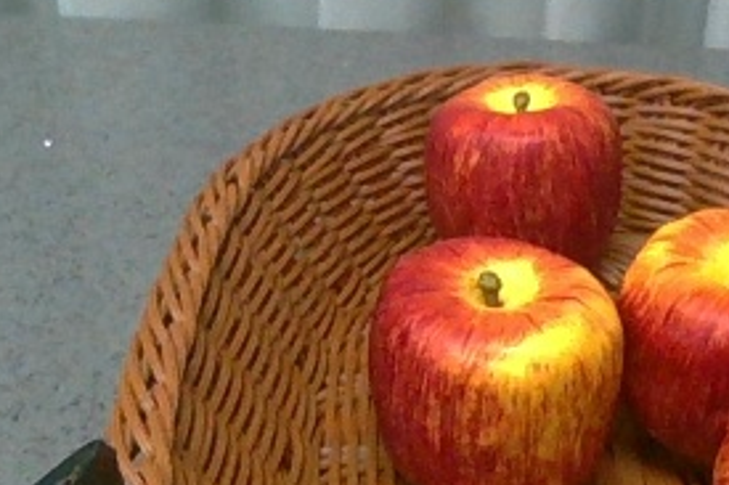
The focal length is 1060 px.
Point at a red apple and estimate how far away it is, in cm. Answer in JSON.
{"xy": [497, 335], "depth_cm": 26.4}
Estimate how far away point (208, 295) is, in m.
0.29
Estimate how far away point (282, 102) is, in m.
0.57
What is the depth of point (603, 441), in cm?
28.3
